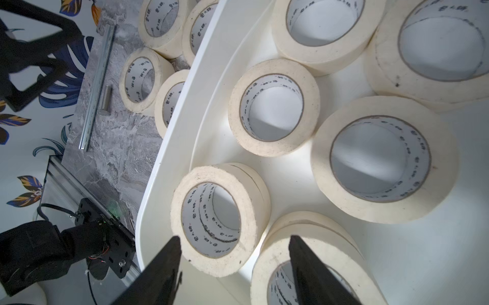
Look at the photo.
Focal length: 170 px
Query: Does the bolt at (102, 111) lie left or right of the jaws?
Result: left
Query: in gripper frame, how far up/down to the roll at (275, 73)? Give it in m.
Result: 0.071 metres up
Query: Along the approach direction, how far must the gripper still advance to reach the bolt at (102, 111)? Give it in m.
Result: approximately 0.323 metres
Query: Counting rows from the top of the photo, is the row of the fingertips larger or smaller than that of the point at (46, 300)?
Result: smaller
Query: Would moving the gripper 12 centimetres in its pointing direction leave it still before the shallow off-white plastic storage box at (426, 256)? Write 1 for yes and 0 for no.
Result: 0
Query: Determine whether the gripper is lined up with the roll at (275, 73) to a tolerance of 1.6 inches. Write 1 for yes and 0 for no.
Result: 0
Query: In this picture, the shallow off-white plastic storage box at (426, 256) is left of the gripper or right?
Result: right
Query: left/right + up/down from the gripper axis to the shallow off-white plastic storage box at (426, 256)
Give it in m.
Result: 0.198 metres right; 0.086 metres down
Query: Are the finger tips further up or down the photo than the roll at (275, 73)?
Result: down
